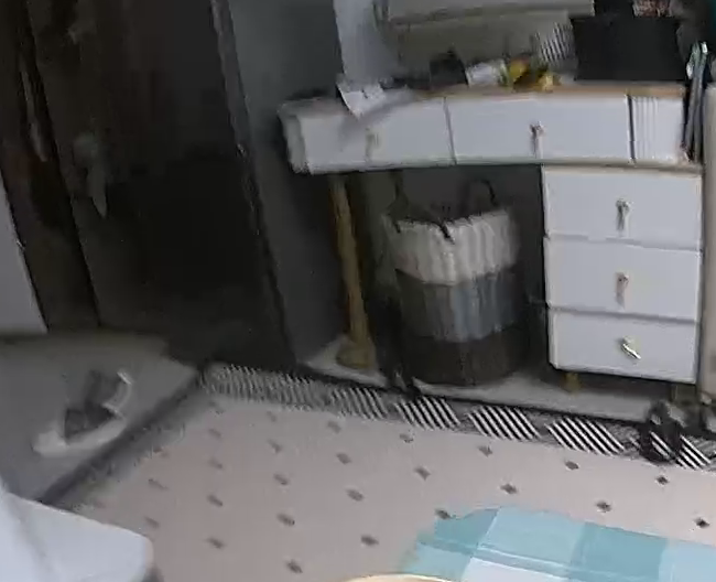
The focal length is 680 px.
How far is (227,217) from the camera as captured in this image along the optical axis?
1.830 meters

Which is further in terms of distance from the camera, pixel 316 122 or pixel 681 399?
pixel 316 122

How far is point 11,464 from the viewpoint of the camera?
170.0 cm

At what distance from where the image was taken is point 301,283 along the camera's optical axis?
75.31 inches

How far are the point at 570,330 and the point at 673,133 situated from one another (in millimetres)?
510

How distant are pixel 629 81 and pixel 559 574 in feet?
3.686

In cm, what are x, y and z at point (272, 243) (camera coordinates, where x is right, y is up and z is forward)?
(-22.6, 13.2, 180.7)

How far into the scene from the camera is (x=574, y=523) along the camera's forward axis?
1.734 ft

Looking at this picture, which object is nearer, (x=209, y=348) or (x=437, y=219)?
(x=437, y=219)

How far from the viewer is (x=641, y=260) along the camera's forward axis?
1.348m

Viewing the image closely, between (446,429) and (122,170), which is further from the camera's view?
(122,170)

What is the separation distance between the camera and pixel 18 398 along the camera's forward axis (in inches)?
83.92

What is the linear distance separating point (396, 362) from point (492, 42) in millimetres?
927

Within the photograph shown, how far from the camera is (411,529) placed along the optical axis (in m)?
1.195

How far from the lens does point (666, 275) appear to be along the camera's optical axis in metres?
1.328

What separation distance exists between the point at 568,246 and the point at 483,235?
0.705 feet

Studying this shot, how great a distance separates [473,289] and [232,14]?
926 mm

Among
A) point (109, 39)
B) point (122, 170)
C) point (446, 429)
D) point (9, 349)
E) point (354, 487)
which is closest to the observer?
point (354, 487)

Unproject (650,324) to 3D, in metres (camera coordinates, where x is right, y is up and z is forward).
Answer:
(0.635, -0.053, 1.385)

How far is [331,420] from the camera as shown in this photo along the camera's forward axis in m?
1.644

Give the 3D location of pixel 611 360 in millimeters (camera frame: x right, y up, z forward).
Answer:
(578, -144, 1468)

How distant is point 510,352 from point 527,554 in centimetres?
121.5

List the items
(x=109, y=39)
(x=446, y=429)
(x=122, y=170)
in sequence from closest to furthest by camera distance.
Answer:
(x=446, y=429) → (x=109, y=39) → (x=122, y=170)
